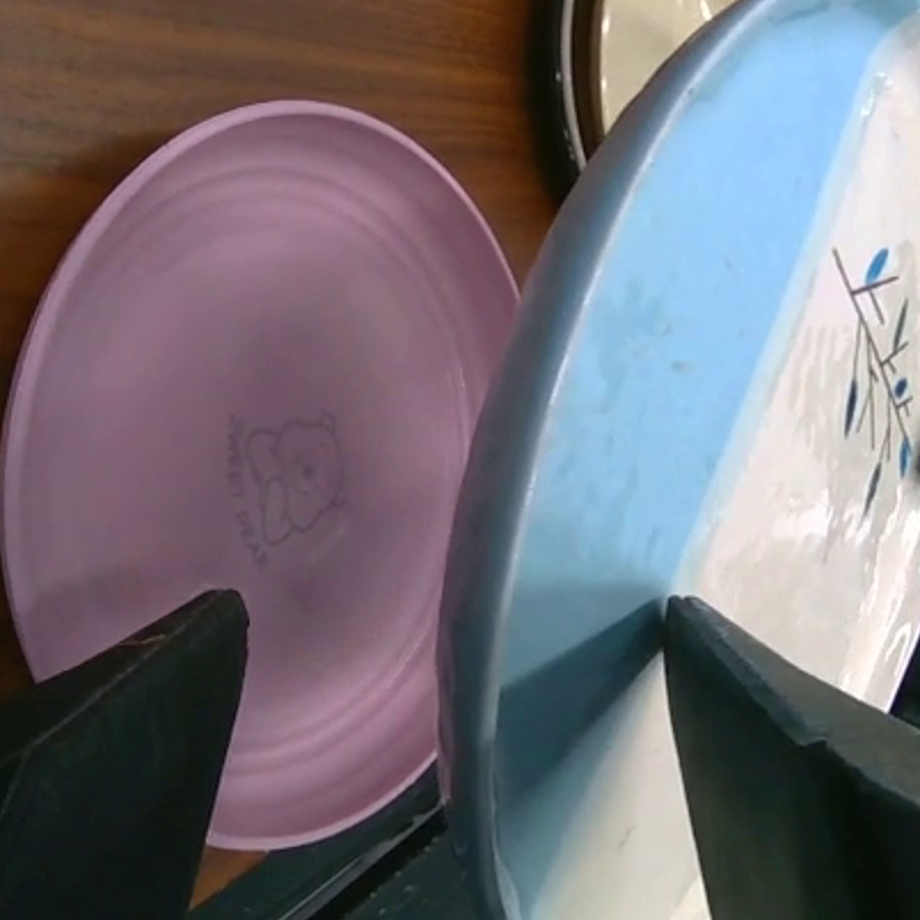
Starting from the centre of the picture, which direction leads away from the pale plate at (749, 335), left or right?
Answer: left
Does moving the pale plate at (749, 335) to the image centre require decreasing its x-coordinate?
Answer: yes
